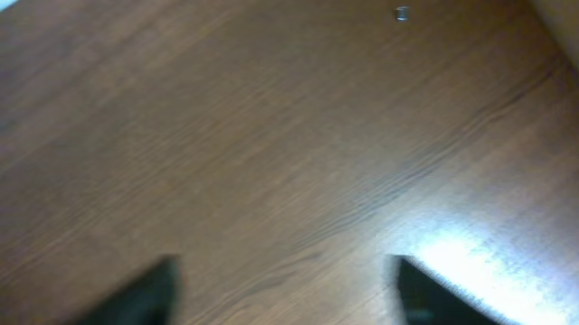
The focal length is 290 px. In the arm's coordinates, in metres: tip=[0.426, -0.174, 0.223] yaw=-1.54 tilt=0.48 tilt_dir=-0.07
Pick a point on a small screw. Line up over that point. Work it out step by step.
Small screw: at (403, 14)
Spot straight below the gripper: (276, 203)
Gap right in the image ~ 0.143 m
Gap up in the image ~ 0.217 m
Image right, in the arm's axes = (cos(yaw), sin(yaw)) = (cos(-1.54), sin(-1.54)) = (0.031, -1.000)
Image up, in the arm's axes = (-sin(yaw), cos(yaw)) = (1.000, 0.031)
Move = gap right * image right + gap up * image up = 0.143 * (0.031, -1.000) + 0.217 * (1.000, 0.031) = (0.221, -0.136) m
Goal = tip + move = (0.426, -0.174) + (0.221, -0.136) = (0.647, -0.310) m
Length of the move = sqrt(0.221**2 + (-0.136)**2) = 0.259 m
Lined up before the move (within 0.02 m)? 0.259 >= 0.02, so no
